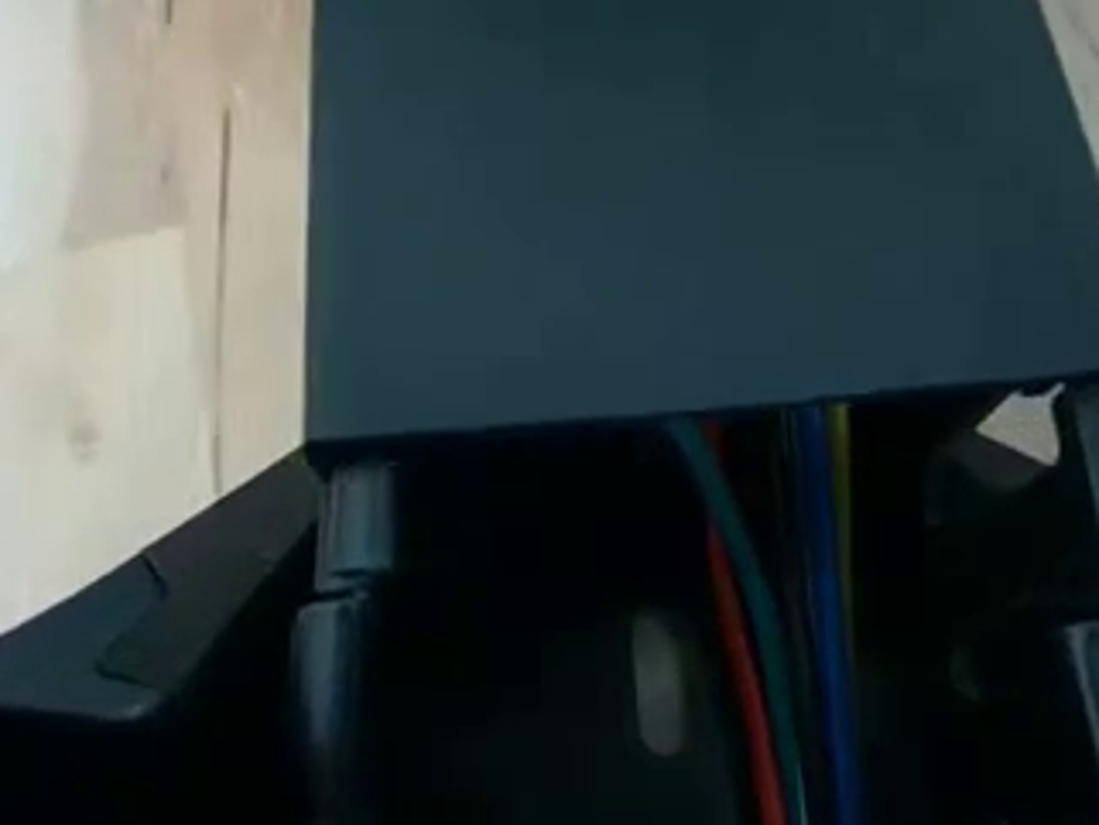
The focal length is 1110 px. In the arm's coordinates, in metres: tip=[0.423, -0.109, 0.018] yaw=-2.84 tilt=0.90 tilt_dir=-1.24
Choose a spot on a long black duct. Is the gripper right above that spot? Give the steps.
Long black duct: at (683, 53)
Going straight down, the gripper lands at: (653, 463)
Offset right in the picture: about 0.002 m
Offset up in the picture: about 0.015 m
Picture right, in the arm's axes = (cos(yaw), sin(yaw)) = (cos(-2.84), sin(-2.84)) = (-0.955, -0.297)
Picture up, in the arm's axes = (-sin(yaw), cos(yaw)) = (0.297, -0.955)
Move = offset right * picture right + offset up * picture up = 0.002 * (-0.955, -0.297) + 0.015 * (0.297, -0.955) = (0.003, -0.015) m
Target = tip + move = (0.423, -0.109) + (0.003, -0.015) = (0.426, -0.124) m
Length of the move = sqrt(0.003^2 + (-0.015)^2) = 0.015 m
Lined up (within 0.02 m)? 0.015 < 0.02, so yes
